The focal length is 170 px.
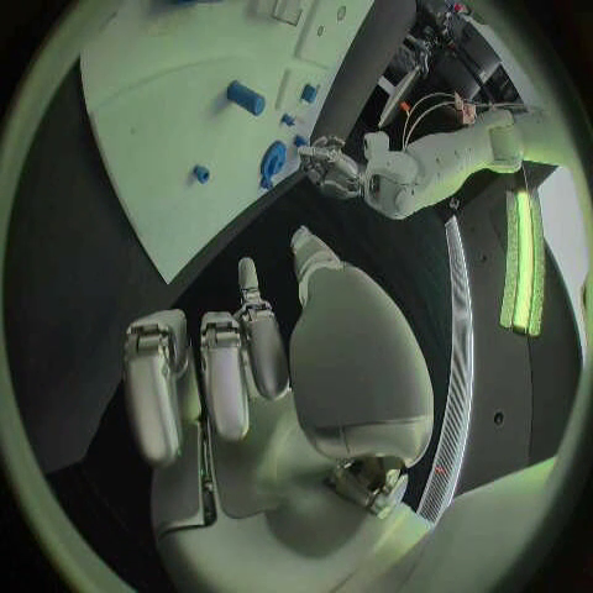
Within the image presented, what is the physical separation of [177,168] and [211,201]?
3.51 inches

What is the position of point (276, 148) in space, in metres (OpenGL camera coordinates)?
(-0.029, 0.204, -0.245)

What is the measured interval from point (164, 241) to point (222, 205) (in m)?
0.107

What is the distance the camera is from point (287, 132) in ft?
0.826

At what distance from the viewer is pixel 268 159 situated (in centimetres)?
24.9

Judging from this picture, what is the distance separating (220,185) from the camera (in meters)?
0.200

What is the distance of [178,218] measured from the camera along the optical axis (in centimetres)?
16.1

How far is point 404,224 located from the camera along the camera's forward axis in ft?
4.256

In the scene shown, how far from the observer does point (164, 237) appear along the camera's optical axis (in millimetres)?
160

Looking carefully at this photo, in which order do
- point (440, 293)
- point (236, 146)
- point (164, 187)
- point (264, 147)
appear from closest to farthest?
point (164, 187), point (236, 146), point (264, 147), point (440, 293)

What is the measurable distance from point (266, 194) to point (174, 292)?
26.3 cm

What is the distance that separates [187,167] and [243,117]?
0.082 metres

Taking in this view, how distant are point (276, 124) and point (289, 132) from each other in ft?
0.194

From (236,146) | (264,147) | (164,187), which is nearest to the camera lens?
(164,187)

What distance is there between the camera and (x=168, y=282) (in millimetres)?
224

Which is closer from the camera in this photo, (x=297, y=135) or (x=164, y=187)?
(x=164, y=187)

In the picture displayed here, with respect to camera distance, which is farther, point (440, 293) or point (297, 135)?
point (440, 293)

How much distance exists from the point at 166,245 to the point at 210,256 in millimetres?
144

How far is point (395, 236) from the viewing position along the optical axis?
1201 mm

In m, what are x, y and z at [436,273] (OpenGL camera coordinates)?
(1.414, 0.172, -1.263)

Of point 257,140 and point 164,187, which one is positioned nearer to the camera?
point 164,187

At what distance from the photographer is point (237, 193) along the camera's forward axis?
25.6 cm

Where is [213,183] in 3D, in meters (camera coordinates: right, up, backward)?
(-0.103, 0.116, -0.181)
